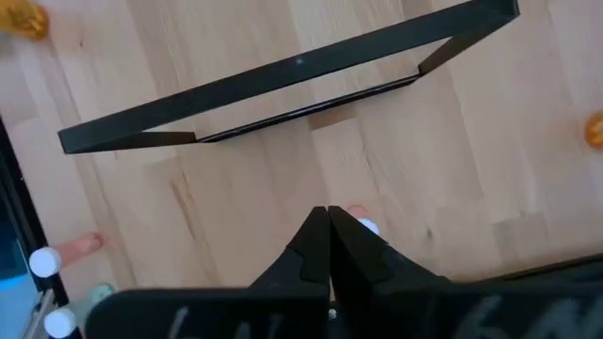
Is the horizontal gap from the pink bottle at (53,258) to the right edge bigger than half the image width? -> yes
After a left-right mirror of this image, would the pink bottle at (53,258) sit in the right or left half? -> right
